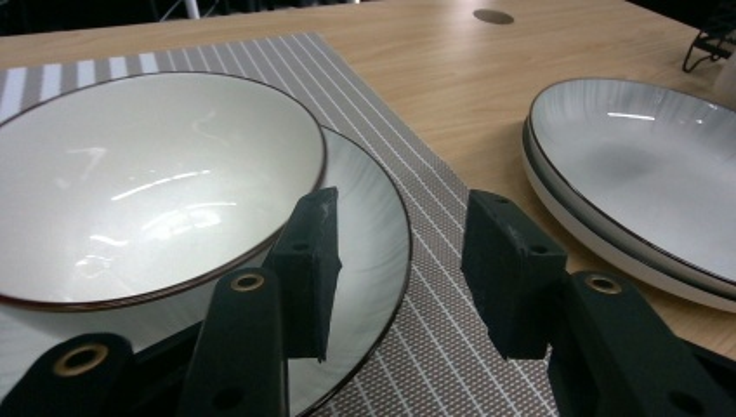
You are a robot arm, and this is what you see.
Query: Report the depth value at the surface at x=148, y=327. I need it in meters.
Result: 0.096
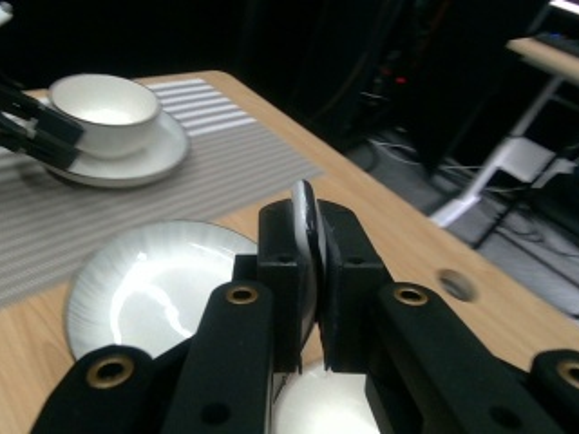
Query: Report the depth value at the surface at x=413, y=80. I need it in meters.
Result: 2.101
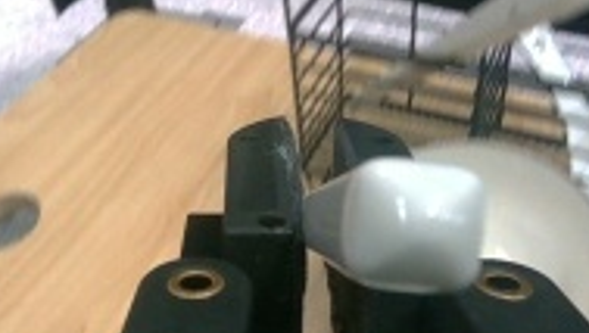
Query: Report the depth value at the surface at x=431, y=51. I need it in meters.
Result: 0.322
